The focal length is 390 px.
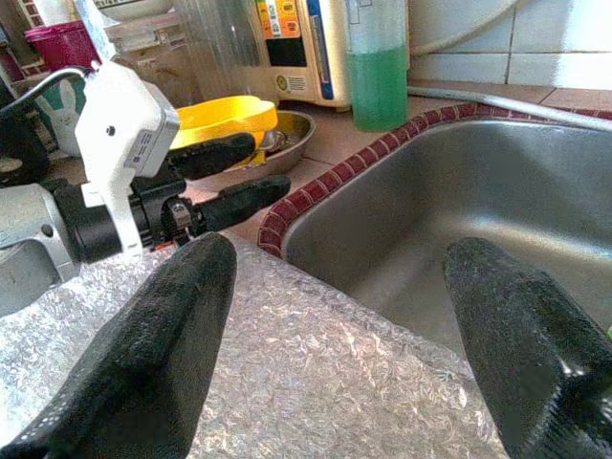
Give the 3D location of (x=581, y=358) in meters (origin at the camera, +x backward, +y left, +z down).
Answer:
(-0.057, -0.042, 0.020)

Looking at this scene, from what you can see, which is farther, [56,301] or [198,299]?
[56,301]

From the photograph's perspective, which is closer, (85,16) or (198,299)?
(198,299)

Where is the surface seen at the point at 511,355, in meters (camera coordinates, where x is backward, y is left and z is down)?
(-0.070, -0.038, 0.024)

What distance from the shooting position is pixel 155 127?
187mm

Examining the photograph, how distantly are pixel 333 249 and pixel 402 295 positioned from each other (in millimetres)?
110

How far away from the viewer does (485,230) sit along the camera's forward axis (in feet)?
1.508

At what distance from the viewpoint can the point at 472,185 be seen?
0.450 m

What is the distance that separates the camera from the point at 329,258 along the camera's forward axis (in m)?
0.364

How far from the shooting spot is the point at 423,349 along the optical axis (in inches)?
6.38

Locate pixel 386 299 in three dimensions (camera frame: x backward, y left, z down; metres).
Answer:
(-0.412, -0.088, 0.082)

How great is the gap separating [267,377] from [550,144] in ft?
1.226

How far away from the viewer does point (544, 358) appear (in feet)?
0.201

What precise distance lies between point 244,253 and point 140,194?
2.90 inches

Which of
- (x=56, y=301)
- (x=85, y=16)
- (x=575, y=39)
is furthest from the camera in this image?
(x=85, y=16)

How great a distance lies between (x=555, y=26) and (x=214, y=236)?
48.0 cm

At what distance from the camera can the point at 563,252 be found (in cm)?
41.2

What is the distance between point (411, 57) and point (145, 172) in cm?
45.4

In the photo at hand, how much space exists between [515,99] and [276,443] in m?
0.413

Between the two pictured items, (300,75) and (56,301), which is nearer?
(56,301)

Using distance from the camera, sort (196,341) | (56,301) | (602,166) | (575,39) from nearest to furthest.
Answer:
(196,341), (56,301), (602,166), (575,39)

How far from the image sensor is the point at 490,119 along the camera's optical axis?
1.369 feet

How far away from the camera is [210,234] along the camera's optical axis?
0.335 feet
